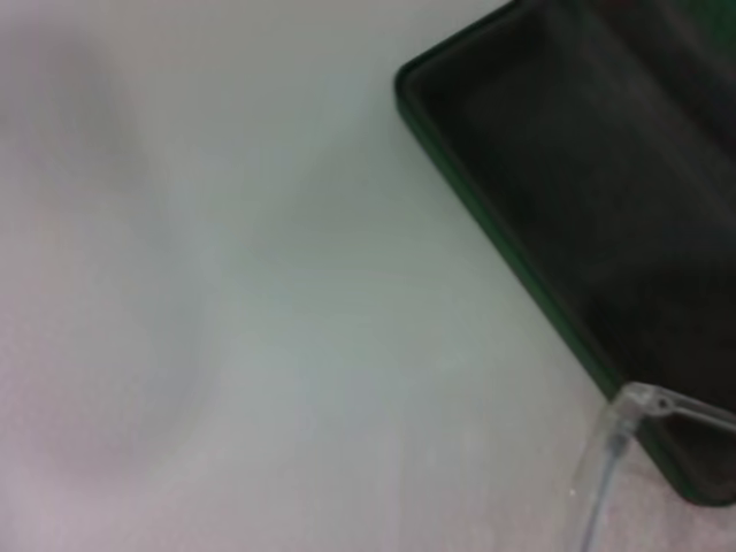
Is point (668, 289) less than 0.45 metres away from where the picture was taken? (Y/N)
Y.
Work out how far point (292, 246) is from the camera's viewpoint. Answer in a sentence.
That's 0.237 metres.
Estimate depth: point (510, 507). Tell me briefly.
Roughly 0.204 metres from the viewpoint.
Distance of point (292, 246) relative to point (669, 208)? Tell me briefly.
Somewhere around 0.122 metres.
